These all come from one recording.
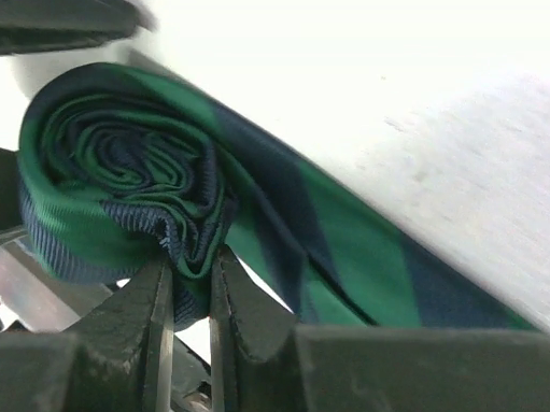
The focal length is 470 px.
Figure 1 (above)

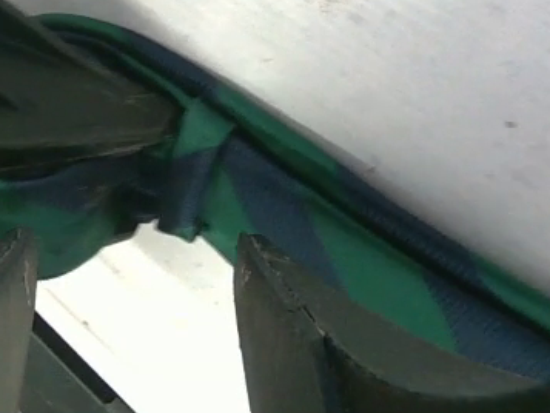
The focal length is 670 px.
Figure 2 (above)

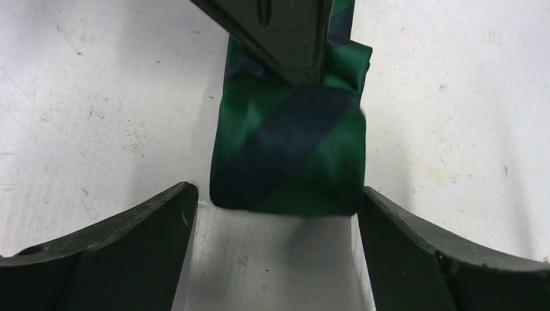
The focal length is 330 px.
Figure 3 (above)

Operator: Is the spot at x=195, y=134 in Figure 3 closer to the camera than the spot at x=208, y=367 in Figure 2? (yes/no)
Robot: Yes
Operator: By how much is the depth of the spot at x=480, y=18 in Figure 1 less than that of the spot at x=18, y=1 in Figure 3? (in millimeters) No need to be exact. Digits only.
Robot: 82
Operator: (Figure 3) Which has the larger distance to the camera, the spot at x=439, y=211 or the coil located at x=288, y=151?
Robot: spot at x=439, y=211
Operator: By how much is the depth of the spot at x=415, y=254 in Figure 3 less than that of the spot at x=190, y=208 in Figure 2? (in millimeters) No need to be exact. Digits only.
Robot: 96
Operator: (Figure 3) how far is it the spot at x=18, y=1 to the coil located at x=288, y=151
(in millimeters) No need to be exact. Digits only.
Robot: 163
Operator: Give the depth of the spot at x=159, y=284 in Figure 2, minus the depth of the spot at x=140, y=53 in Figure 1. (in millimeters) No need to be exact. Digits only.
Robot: 101
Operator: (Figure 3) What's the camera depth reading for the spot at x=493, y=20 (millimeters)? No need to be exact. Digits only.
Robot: 203
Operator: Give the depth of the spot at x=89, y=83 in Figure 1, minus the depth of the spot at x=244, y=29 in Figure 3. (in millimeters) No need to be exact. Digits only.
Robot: 22
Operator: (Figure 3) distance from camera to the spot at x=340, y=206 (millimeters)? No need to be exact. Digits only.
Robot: 126
